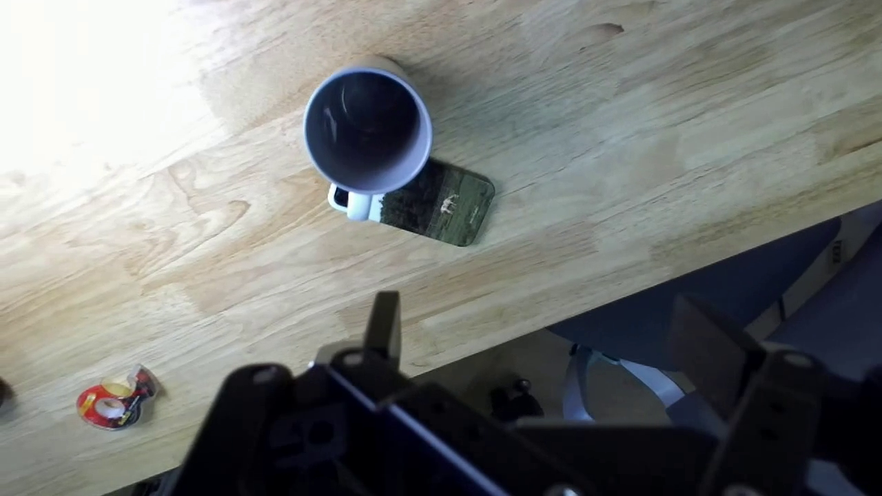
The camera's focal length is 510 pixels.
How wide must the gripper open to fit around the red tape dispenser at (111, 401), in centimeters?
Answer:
I'd estimate 5.4 cm.
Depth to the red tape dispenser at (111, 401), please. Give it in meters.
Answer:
Close to 0.552 m.
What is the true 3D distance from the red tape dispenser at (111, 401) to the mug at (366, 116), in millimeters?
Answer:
approx 422 mm
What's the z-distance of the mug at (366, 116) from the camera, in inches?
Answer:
Somewhere near 17.4 in.
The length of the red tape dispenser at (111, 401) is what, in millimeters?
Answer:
I'd guess 86 mm.
